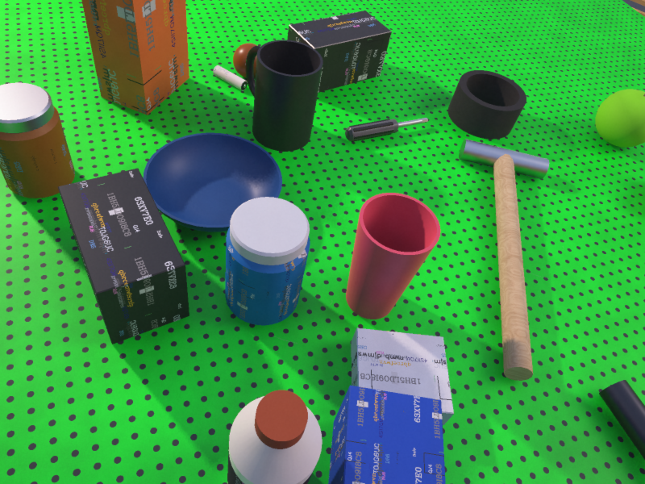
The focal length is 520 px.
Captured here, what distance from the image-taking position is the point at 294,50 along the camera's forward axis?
0.614 metres

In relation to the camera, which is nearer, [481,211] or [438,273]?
[438,273]

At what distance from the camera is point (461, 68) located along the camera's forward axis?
2.740 ft

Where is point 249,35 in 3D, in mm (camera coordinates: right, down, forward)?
(-113, -320, 802)

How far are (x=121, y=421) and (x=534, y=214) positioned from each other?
0.509 m

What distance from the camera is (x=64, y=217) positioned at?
1.721 ft

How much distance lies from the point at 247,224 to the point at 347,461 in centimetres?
19.1

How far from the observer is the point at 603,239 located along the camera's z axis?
62.7 cm

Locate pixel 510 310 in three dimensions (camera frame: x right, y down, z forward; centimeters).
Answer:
(18.4, 6.7, 50.7)

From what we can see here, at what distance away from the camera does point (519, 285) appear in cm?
52.5

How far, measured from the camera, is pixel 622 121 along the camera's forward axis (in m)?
0.712

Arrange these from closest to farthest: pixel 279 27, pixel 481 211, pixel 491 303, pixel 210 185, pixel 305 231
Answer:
pixel 305 231
pixel 491 303
pixel 210 185
pixel 481 211
pixel 279 27

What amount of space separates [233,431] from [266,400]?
4.1 cm

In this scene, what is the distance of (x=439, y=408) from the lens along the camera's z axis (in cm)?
37.6

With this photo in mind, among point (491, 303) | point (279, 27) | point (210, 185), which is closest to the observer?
point (491, 303)

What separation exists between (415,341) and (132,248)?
255 mm

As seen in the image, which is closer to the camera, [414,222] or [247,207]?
[247,207]

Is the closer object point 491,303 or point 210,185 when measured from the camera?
point 491,303

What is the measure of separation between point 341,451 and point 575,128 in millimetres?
633

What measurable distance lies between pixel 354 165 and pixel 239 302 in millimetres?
264

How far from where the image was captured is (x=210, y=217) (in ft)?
1.801

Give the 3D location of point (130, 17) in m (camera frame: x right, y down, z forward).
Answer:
(-0.204, -0.238, 0.550)

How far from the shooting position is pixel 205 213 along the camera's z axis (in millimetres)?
552
